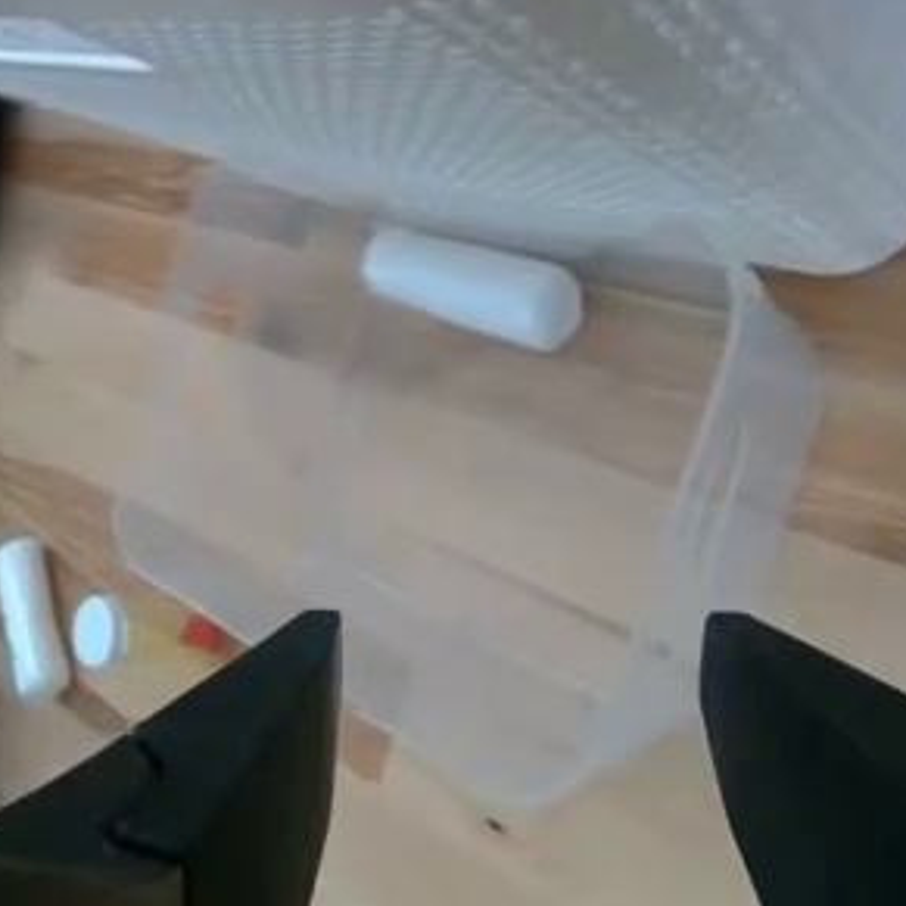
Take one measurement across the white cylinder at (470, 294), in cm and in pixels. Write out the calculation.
True size ≈ 2.5 cm
Edges: (462, 325), (484, 247)
Apparent size = √((484 − 462)² + (325 − 247)²) = 81 px
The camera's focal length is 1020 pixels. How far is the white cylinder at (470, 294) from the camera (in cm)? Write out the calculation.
Distance from the camera = focal length × true size ÷ apparent size = 1020 × 2.5 ÷ 81 = 31.5 cm
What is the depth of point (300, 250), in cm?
41.2
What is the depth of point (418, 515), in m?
0.36
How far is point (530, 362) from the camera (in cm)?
33.5
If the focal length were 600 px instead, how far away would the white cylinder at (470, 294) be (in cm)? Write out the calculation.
Distance from the camera = focal length × true size ÷ apparent size = 600 × 2.5 ÷ 81 = 18.5 cm
